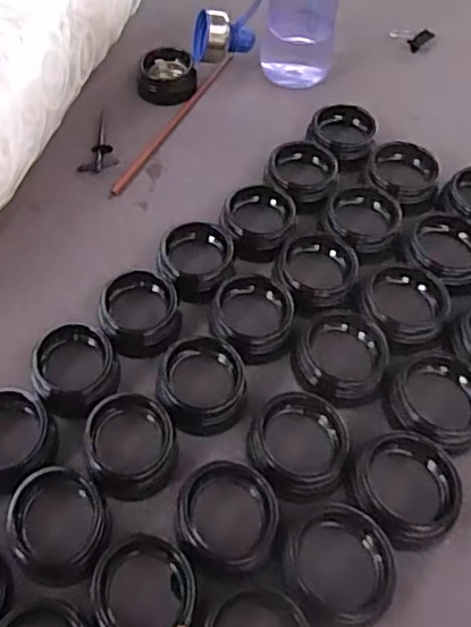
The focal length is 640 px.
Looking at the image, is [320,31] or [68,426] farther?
[320,31]

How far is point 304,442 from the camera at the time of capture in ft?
1.626

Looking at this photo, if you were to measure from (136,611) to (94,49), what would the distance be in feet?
1.635

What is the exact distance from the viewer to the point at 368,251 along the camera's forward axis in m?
0.585

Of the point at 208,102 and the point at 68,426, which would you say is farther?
the point at 208,102

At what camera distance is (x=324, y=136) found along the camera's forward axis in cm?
63.5

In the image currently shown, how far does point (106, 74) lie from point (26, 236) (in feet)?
0.793

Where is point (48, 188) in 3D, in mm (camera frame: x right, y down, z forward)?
(-180, -120, 583)

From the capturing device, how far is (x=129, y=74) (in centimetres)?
68.3

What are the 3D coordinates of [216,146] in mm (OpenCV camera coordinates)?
(-20, -171, 634)

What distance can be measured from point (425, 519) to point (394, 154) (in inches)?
12.18

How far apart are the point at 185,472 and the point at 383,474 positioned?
0.439 feet

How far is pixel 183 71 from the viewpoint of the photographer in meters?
0.673

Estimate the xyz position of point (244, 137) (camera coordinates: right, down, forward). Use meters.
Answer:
(0.008, -0.182, 0.645)

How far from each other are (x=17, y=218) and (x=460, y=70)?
1.691 ft

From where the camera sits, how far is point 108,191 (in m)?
0.598

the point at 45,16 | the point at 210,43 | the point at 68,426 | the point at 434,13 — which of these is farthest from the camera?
the point at 434,13

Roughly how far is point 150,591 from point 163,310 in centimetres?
19.3

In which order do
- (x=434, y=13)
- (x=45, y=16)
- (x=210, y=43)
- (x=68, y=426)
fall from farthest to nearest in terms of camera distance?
(x=434, y=13), (x=210, y=43), (x=45, y=16), (x=68, y=426)

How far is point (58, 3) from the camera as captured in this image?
1.775ft

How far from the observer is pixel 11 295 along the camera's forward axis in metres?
0.526

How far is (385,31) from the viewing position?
0.763 metres

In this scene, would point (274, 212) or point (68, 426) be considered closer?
point (68, 426)
